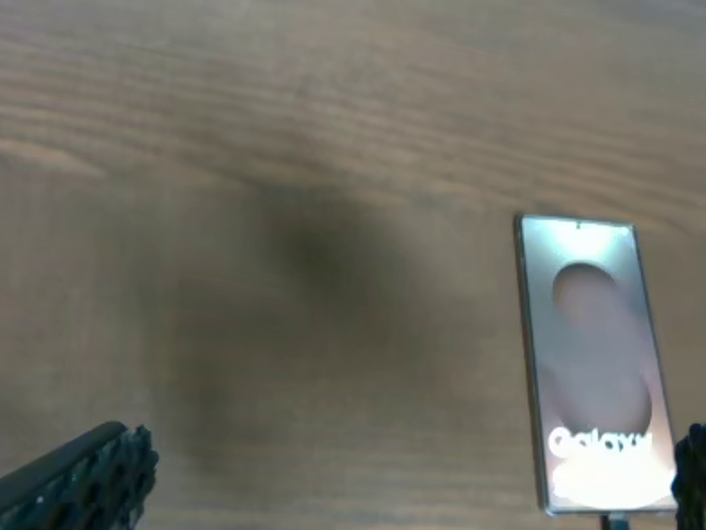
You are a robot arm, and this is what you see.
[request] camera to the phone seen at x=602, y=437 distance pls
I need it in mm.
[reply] 299 millimeters
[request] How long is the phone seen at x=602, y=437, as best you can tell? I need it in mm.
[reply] 160 millimeters
